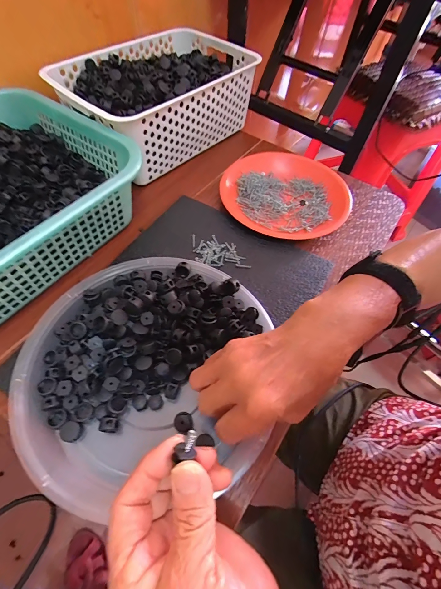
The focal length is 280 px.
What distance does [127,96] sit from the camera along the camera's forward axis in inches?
15.76

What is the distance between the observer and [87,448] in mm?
251

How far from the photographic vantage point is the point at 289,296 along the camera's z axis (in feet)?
1.134

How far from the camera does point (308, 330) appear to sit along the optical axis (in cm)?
21.2

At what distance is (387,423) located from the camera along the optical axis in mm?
351

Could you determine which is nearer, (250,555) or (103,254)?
(250,555)

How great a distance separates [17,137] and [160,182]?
0.197 meters

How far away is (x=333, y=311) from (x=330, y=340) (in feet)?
0.087

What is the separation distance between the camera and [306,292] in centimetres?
34.9

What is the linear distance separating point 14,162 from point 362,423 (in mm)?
582

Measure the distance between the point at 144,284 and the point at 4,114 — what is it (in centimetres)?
36.2

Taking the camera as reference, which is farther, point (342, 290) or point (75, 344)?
point (75, 344)

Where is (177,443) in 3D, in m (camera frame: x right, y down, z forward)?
(-0.026, 0.090, 0.168)

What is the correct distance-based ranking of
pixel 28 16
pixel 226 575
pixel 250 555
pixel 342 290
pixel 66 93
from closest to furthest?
pixel 226 575, pixel 250 555, pixel 342 290, pixel 66 93, pixel 28 16

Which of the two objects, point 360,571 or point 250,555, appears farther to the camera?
point 360,571

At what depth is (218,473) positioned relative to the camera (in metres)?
0.173

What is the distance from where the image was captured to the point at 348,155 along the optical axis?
0.991 metres

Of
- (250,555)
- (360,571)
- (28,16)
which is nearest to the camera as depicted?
(250,555)

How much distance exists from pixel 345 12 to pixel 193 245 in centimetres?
191.9

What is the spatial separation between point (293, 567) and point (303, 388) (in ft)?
0.954

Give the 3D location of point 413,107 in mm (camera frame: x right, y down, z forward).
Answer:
(468, -452, 676)

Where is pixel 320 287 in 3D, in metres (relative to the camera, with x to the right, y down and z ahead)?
(0.127, -0.010, 0.355)

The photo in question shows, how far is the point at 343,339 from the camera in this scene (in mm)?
204
